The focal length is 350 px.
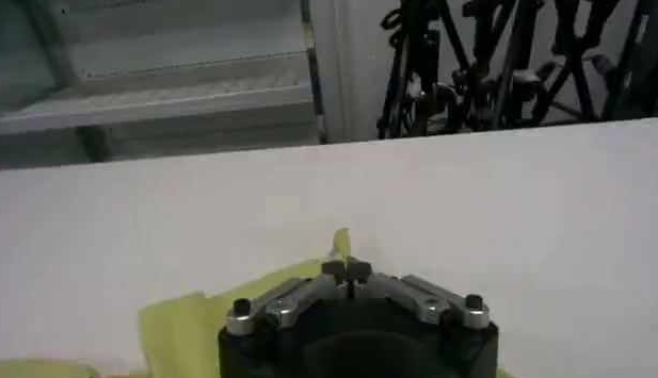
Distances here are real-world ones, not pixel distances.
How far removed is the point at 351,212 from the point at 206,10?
1.07m

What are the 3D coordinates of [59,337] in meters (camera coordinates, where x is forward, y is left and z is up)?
(0.212, 0.161, -0.089)

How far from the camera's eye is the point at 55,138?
3.877 ft

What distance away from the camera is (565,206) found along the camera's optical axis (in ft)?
0.82

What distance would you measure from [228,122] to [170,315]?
1.09 metres

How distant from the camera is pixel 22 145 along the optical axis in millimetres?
1063

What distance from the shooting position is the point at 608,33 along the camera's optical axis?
0.98m

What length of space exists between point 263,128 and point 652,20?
1.06 m

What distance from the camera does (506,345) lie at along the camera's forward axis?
168 millimetres

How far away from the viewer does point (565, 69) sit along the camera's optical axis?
1001 millimetres

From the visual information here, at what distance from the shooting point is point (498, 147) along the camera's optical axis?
336mm

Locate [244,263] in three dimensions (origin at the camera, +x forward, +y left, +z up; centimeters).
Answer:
(24.6, 5.8, -5.2)

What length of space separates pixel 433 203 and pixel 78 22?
1.35 m

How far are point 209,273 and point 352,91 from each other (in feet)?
3.74

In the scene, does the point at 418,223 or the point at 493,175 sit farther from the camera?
the point at 493,175

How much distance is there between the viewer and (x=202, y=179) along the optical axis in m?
0.36

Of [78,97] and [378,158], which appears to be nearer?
[378,158]

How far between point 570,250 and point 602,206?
0.06 meters

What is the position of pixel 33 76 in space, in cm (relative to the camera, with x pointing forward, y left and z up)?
(112.4, 92.4, 35.3)

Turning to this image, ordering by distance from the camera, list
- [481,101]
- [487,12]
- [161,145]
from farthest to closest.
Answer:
1. [161,145]
2. [481,101]
3. [487,12]

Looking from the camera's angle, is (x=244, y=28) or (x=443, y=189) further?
(x=244, y=28)

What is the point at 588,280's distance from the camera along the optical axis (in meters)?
0.19

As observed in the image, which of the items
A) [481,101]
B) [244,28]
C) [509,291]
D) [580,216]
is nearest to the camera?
[509,291]
